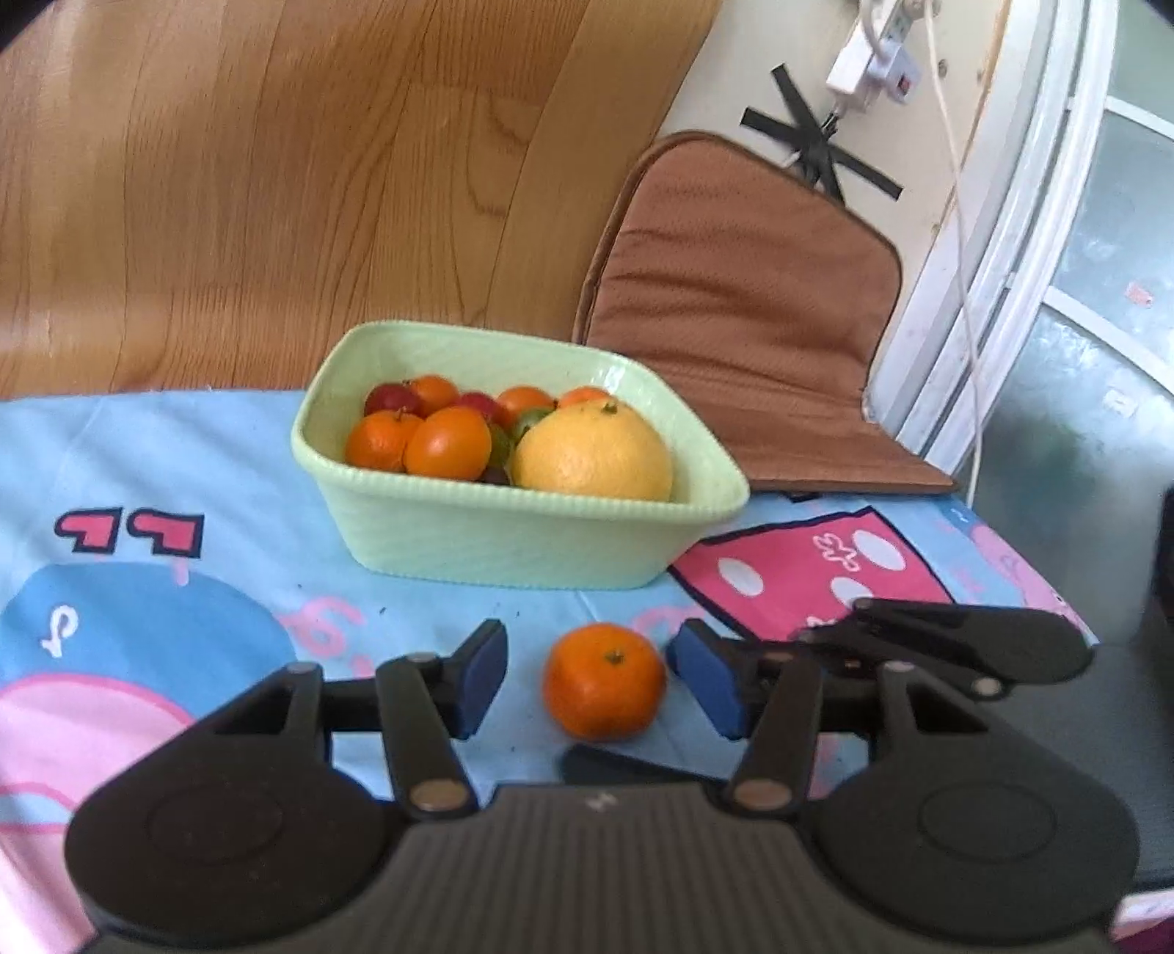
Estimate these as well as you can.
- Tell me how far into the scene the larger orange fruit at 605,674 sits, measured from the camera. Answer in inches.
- 6.1 in.
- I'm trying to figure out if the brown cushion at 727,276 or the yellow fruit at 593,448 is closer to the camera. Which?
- The yellow fruit.
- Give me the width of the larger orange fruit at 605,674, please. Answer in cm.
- 3.7 cm.
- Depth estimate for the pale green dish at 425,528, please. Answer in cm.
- 17.5 cm.
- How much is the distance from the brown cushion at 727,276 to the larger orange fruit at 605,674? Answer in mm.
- 376 mm.
